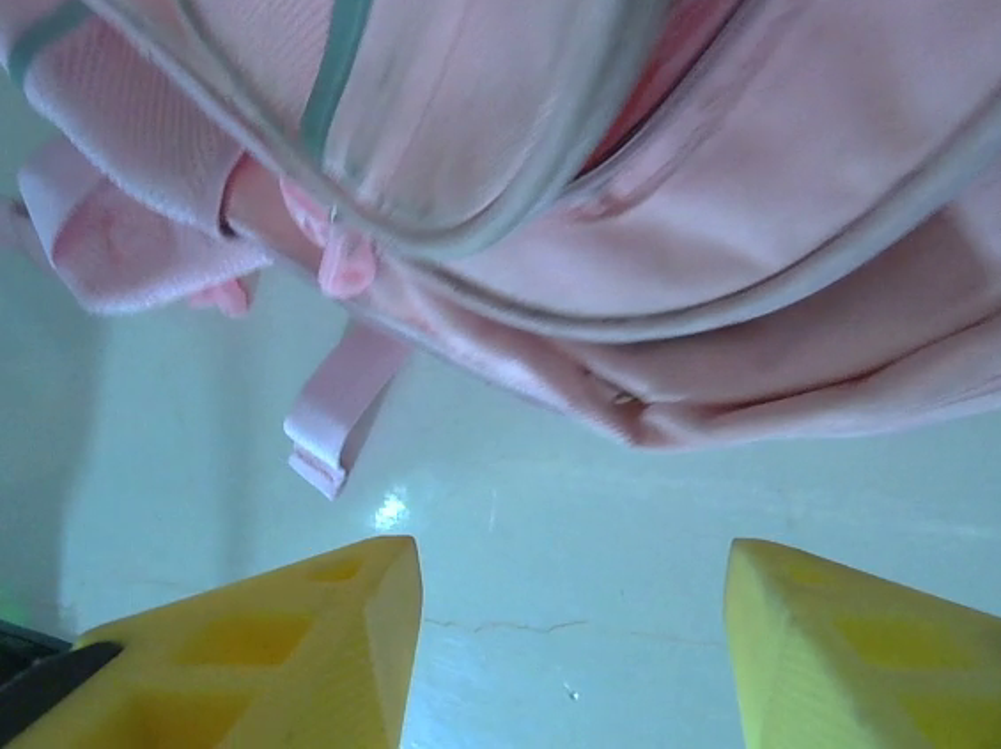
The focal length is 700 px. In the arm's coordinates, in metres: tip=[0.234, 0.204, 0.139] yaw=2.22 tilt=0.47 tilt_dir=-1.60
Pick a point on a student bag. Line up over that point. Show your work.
Student bag: at (744, 200)
Going straight down, the gripper lands at: (662, 451)
Gap right in the picture: about 0.015 m
Gap up in the picture: about 0.049 m
Picture right, in the arm's axes = (cos(yaw), sin(yaw)) = (cos(2.22), sin(2.22)) = (-0.605, 0.797)
Picture up, in the arm's axes = (-sin(yaw), cos(yaw)) = (-0.797, -0.605)
Move = gap right * picture right + gap up * picture up = 0.015 * (-0.605, 0.797) + 0.049 * (-0.797, -0.605) = (-0.048, -0.018) m
Goal = tip + move = (0.234, 0.204) + (-0.048, -0.018) = (0.186, 0.186) m
Length of the move = sqrt((-0.048)^2 + (-0.018)^2) = 0.051 m
Lined up already (within 0.02 m)? 0.051 >= 0.02, so no
